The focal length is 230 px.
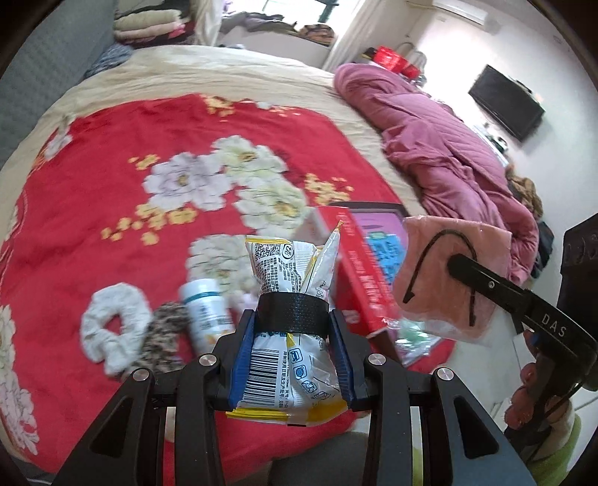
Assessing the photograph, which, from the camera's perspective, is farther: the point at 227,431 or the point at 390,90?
the point at 390,90

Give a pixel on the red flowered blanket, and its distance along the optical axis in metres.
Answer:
[111,179], 0.296 metres

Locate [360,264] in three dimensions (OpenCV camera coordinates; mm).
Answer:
(81, 11, 276)

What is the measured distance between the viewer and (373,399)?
0.063 metres

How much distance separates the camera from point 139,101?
39.0cm

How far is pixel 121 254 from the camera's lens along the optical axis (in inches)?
9.70

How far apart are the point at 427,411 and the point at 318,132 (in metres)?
0.686

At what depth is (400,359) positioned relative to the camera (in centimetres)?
28.1

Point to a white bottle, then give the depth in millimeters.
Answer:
(205, 310), 224 millimeters

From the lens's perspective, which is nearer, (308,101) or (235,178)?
(235,178)

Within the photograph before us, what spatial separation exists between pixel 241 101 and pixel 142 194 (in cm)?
44.2

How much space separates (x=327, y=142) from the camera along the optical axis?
592 millimetres

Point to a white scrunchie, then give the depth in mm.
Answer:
(111,325), 193 mm

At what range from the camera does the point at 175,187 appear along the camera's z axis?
34.2 centimetres

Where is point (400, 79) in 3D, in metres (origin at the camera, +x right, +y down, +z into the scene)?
(0.570, -0.951, 0.871)

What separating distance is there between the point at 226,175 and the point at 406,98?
3.087ft

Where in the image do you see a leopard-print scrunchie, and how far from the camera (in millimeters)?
(164, 336), 190 millimeters

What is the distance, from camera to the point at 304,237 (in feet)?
1.037

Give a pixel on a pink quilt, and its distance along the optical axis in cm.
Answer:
[448, 149], 69.0 cm

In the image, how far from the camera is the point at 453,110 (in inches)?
35.86

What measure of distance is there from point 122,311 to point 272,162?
15.45 inches

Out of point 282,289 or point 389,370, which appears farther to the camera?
point 282,289
